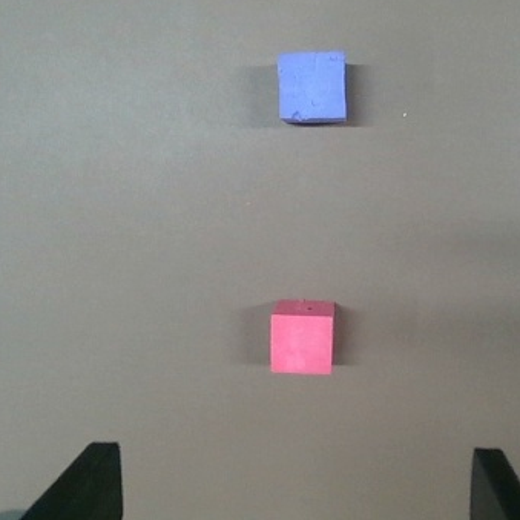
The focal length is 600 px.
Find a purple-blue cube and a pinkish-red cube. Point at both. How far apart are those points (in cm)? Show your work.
Purple-blue cube: pixel (312, 86), depth ≈ 54.0 cm
Pinkish-red cube: pixel (301, 338), depth ≈ 57.8 cm
Offset in the image plane ≈ 23.4 cm
Depth offset = 57.8 − 54.0 = 3.8 cm
Straight-line distance = √(offset in the image plane² + depth offset²) = √(23.4² + 3.8²) = 23.7 cm
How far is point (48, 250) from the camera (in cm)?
62.8
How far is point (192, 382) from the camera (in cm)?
64.9
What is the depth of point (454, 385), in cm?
64.5
